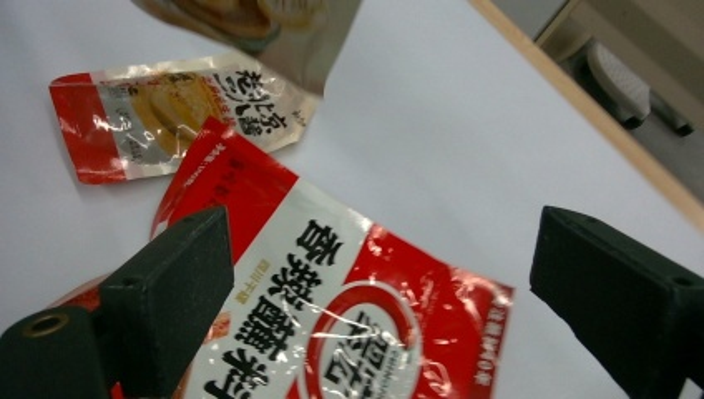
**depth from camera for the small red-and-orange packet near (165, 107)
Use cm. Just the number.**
21.7

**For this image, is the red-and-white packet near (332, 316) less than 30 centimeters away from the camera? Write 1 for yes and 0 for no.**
1

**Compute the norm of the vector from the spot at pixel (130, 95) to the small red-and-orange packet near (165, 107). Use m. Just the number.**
0.020

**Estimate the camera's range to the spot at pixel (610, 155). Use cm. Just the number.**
36.8

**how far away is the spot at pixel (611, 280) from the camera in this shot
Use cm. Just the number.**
7.1

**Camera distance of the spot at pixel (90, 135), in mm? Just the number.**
194

